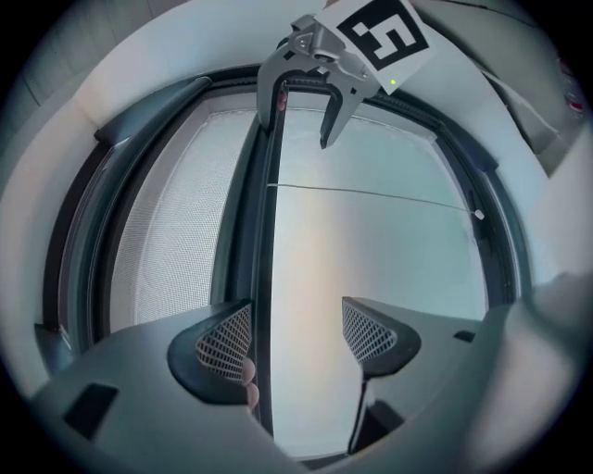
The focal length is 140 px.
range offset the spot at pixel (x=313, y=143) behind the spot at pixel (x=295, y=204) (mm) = 54
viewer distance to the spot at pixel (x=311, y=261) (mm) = 182
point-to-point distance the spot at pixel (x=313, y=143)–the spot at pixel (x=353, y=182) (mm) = 123
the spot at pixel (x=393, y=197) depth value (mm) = 230
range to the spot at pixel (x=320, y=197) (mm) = 218
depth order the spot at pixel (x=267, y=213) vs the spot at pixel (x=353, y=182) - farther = spot at pixel (x=353, y=182)
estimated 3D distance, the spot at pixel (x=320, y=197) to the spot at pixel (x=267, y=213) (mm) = 131
